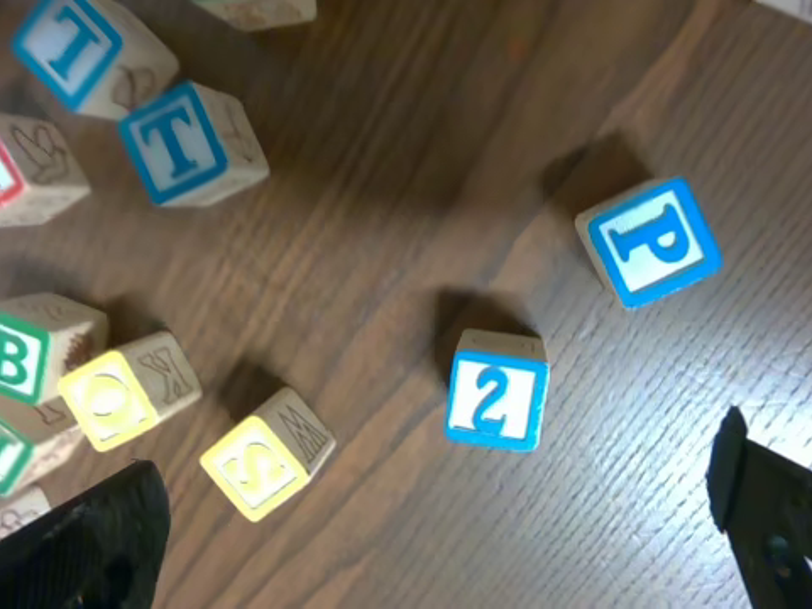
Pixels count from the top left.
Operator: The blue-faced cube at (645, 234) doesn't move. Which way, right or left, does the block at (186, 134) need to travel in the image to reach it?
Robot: Right
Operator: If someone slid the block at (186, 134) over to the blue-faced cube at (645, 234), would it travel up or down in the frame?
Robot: Down
